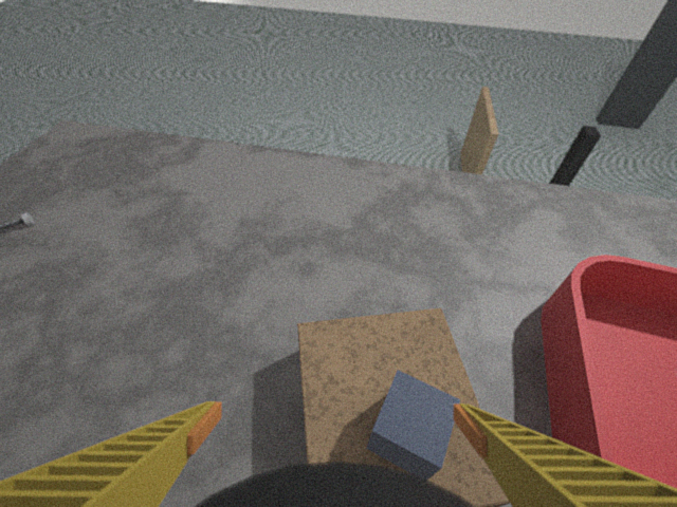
Out of the block near (414,426) and the box near (362,381), the one further from the camera is the box.
From the bolt near (18,222) to the point at (376,410) it is 375 mm.
The z-distance from the camera to the bolt near (18,222) is 338 mm.
Straight-line distance, the block near (414,426) to the box near (362,381): 52 mm.
The distance separating the point at (364,431) and the point at (177,183) is roughly 331 mm.
A string stretched from the point at (13,346) to the point at (346,416) would measure 256 mm.
The image puts the point at (376,410) at a depth of 203 mm.
